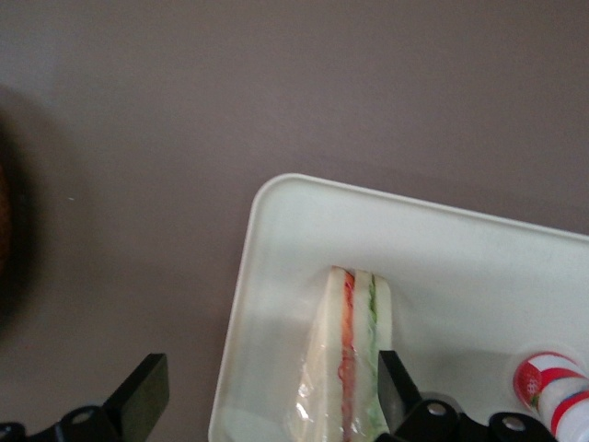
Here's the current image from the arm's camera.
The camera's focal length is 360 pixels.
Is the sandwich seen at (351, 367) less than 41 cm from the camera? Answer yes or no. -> yes
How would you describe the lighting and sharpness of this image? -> The image is dimly lit and somewhat soft, with visible grain.
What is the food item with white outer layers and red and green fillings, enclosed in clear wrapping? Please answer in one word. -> Sandwich
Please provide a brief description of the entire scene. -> A white tray with rounded corners rests on a plain greyish-brown surface, holding a wrapped sandwich and a red and white item at the right edge. Black gripper fingers extend into the view from the bottom, and part of a dark, reddish-brown object is visible at the left edge.
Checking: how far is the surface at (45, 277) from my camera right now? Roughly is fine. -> 33 cm from the camera.
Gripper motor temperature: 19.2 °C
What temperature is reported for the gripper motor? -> The reported gripper motor temperature is 19.2 °C.
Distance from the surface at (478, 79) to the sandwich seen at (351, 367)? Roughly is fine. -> Best guess: 23 cm.
